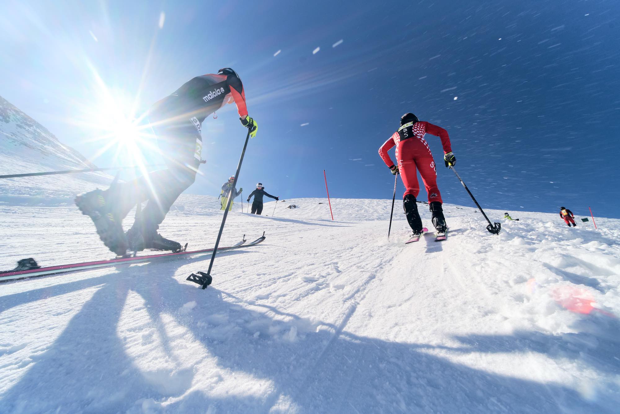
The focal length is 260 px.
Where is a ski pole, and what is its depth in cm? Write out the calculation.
Location: (208, 276)
Edge pixels: (202, 287), (249, 129)
Apparent span = sqrt((249 - 202)**2 + (287 - 129)**2) = 165 px
Actual span ~ 101.1 cm
Distance from the camera = focal length * actual span / apparent span = 260 * 101.1 / 165 = 159.3 cm
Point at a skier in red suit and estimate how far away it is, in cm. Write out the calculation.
Location: (419, 162)
Edge pixels: (409, 112), (421, 231)
Apparent span = sqrt((421 - 409)**2 + (231 - 112)**2) = 120 px
Actual span ~ 144.8 cm
Distance from the camera = focal length * actual span / apparent span = 260 * 144.8 / 120 = 313.7 cm
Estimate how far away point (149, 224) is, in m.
2.43
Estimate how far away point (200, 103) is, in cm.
263.3
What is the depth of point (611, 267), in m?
1.34
